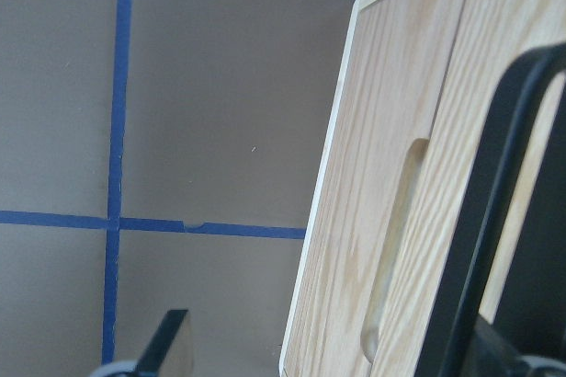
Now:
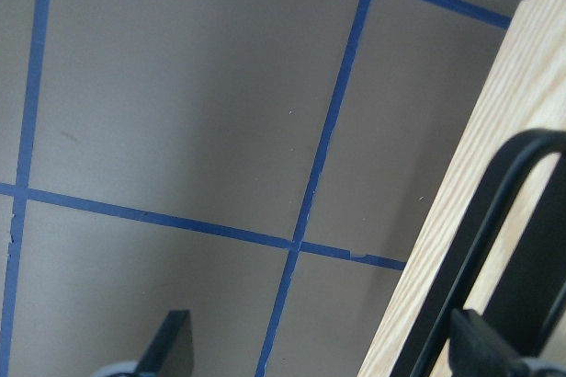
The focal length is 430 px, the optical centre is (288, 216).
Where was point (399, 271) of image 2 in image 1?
[250, 237]
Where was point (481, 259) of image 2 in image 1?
moved
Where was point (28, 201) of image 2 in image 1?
out of view
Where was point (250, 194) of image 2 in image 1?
[40, 168]
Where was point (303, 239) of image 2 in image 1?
[121, 215]
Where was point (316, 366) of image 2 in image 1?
hidden
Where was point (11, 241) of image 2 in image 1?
out of view
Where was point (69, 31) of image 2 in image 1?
out of view
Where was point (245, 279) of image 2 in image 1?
[59, 272]
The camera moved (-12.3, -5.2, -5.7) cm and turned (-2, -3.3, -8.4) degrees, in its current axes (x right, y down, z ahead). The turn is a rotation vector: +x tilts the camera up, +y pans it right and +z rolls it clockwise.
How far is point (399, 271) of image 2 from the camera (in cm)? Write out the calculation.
Same point in image 1: (250, 237)
Lens distortion: small
Without the rotation = (250, 237) rotated by (2, 3.3, 8.4) degrees = (273, 218)
Parallax in x = 273 − 399 = -126 px
Pixels from centre = 273 − 288 = -15 px
Depth = (focal length × move right − pixels from centre × move ahead) ÷ parallax = (430 × (-12.3) − (-15) × (-5.7)) ÷ (-126) = (-5289 − 85.5) ÷ (-126) = -5374.5 ÷ (-126) = 42.7 cm
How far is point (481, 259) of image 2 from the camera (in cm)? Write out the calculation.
Same point in image 1: it moved, so can't triangulate
Depth by eye ≈ 13.0 cm
